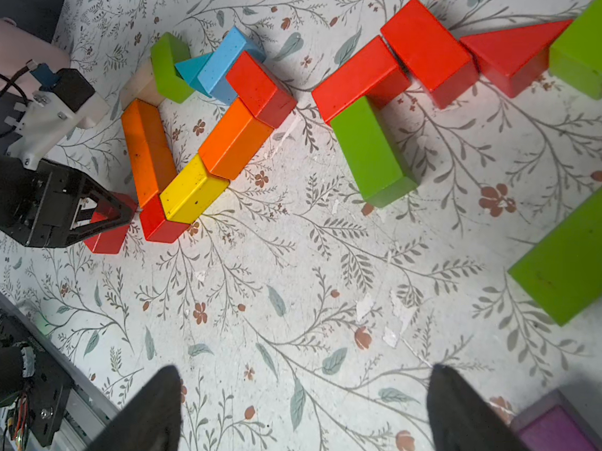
[request] the orange block located at (x=238, y=136) broader than 92 millimetres
[reply] no
[request] Quick question, how long is the orange block located at (x=238, y=136)? Roughly is fine.
[reply] around 59 millimetres
[request] Which has the lower depth value, the small red block located at (x=510, y=52) or the orange block located at (x=238, y=136)?
[reply] the small red block
[request] Not the pixel distance, the real one: how far is the small red block located at (x=510, y=52) from the orange block located at (x=238, y=136)? Roughly is fine.
[reply] around 196 millimetres
